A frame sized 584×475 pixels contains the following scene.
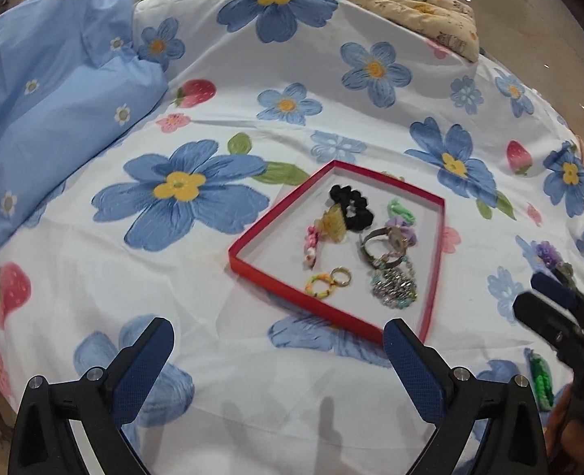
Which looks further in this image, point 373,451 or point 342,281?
point 342,281

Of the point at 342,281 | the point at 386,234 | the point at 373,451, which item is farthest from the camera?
the point at 386,234

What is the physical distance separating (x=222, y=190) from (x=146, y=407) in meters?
0.31

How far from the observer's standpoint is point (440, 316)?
23.2 cm

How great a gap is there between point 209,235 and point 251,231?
0.172ft

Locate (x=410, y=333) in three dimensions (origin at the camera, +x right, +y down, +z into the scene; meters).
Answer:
(0.051, 0.040, 0.092)

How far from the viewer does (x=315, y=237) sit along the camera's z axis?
302 mm

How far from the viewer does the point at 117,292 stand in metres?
0.20

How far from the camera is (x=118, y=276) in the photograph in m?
0.22

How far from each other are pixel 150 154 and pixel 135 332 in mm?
379

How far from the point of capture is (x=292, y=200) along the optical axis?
1.149 feet

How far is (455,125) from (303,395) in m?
0.70

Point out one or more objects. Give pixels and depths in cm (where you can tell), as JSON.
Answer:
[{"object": "shallow red tray", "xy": [249, 246], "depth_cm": 28.8}, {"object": "folded cream blanket", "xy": [420, 9]}, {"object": "light blue pillow", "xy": [46, 104]}, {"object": "watch", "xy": [384, 244], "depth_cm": 31.7}, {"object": "beaded bracelet", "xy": [396, 289]}, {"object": "yellow clip", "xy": [332, 225], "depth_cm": 30.6}]

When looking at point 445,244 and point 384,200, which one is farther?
point 384,200

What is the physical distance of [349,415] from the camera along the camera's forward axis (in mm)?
135

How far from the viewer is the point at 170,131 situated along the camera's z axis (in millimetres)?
466

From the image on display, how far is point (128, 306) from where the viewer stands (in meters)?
0.19

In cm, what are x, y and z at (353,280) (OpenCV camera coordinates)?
(6.9, 4.8, 27.0)
